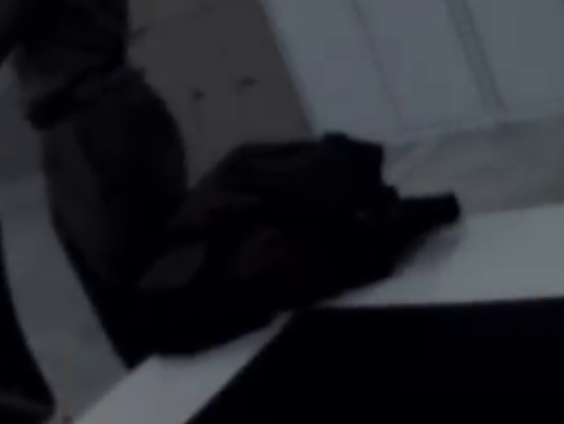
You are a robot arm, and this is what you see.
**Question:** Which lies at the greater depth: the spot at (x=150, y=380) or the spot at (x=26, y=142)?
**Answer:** the spot at (x=26, y=142)

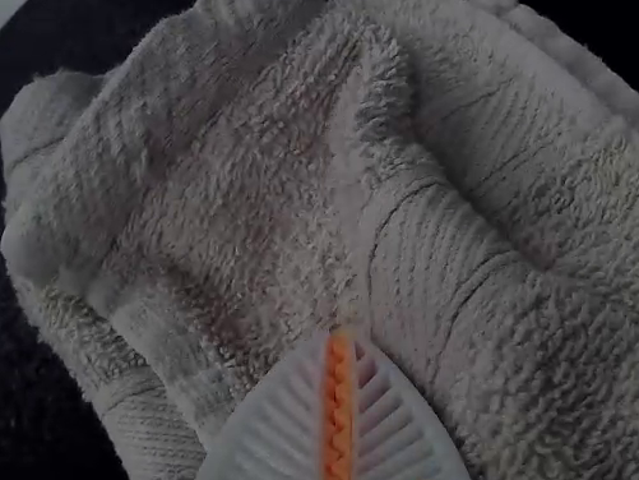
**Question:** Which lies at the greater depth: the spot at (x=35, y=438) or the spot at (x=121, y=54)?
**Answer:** the spot at (x=121, y=54)

